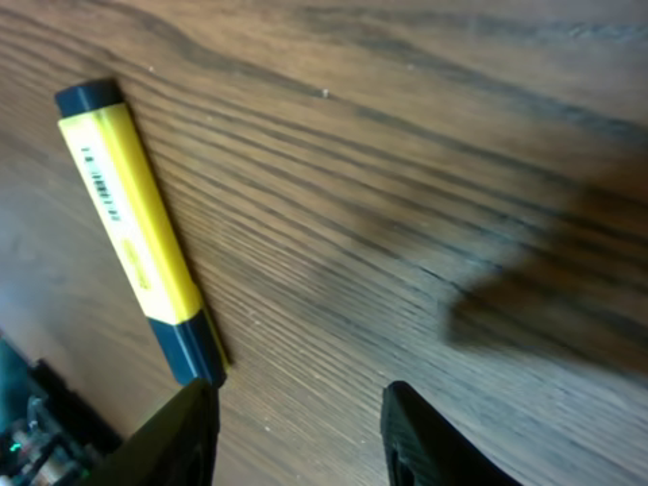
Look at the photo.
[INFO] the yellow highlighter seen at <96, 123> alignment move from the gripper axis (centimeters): left: 6.2, up: 4.9
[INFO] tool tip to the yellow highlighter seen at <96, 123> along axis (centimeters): 6.0
